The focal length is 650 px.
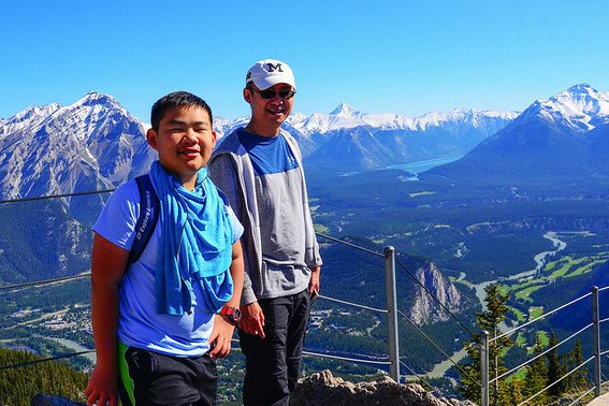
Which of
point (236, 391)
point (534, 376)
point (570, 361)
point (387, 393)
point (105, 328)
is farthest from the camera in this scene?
point (236, 391)

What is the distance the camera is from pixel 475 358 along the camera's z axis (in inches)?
888

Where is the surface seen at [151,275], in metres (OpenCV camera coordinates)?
(-0.50, 0.24, 2.12)

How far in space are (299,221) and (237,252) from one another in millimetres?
590

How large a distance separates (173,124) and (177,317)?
66cm

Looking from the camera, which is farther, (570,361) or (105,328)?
(570,361)

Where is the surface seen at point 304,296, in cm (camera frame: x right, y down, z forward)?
(0, 46, 322)

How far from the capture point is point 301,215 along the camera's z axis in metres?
3.09

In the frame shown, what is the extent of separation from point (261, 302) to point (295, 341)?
41 cm

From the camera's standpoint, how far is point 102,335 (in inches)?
82.6

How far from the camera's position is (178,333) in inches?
85.7

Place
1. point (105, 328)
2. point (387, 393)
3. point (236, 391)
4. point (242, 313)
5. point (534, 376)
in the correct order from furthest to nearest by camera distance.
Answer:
point (236, 391) > point (534, 376) > point (387, 393) > point (242, 313) > point (105, 328)

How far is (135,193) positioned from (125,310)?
1.29 feet

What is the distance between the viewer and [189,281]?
2149 mm

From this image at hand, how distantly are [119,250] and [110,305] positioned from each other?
19cm

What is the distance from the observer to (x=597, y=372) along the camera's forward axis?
6104 millimetres

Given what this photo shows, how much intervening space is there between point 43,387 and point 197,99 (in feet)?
40.0

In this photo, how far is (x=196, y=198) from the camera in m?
2.27

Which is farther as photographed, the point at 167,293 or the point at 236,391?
the point at 236,391

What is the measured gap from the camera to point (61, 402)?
319 centimetres

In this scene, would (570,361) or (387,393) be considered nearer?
(387,393)

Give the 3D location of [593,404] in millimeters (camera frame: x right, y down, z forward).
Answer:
(2504, 1747, 5679)

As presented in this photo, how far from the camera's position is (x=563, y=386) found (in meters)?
21.0
